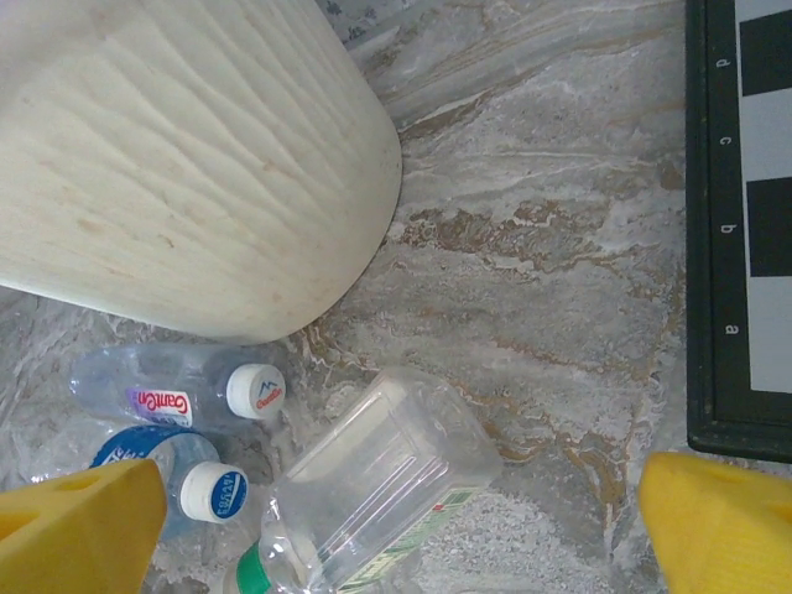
Is it accurate to tell a viewer of this photo that the bottle at (402, 460) sits on the right side of the white cap at (256, 384)?
Yes

A mislabeled point sits on the white cap at (256, 384) although it was supposed to mark the bottle at (402, 460). Is the mistake an offset to the right or left?
Left

Sorting objects by depth in ascending order, with depth measured from the camera, which comes last, the bottle at (402, 460) or the white cap at (256, 384)?
The white cap

Making a collage where they overlap and the real depth order is kept, which of the white cap at (256, 384) or the bottle at (402, 460) goes in front?
The bottle

